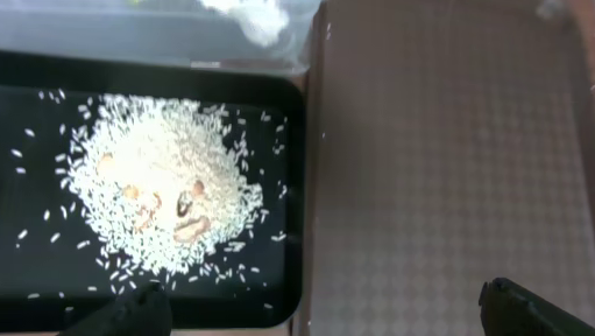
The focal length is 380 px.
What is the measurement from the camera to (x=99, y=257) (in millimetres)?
285

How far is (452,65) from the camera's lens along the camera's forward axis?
0.374 meters

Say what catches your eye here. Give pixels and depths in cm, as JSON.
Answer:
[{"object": "tub", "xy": [89, 19], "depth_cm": 27.7}]

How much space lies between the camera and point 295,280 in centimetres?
28.3

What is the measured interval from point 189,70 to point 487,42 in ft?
1.003

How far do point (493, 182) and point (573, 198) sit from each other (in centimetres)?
8.7

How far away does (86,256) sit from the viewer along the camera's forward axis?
0.284 metres

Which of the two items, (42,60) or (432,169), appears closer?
(42,60)

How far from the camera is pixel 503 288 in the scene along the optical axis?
0.082 meters

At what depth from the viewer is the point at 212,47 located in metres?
0.324

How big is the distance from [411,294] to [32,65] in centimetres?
34.3

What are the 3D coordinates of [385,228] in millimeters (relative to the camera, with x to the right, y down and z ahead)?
(76, 51, 318)

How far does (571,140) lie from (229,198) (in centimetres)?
34.5

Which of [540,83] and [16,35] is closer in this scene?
[16,35]

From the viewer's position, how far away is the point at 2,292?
0.893ft

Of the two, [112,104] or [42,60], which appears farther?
[112,104]

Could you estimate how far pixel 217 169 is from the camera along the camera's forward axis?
1.020ft

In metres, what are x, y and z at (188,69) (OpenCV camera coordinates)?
(-0.085, -0.077, 0.301)
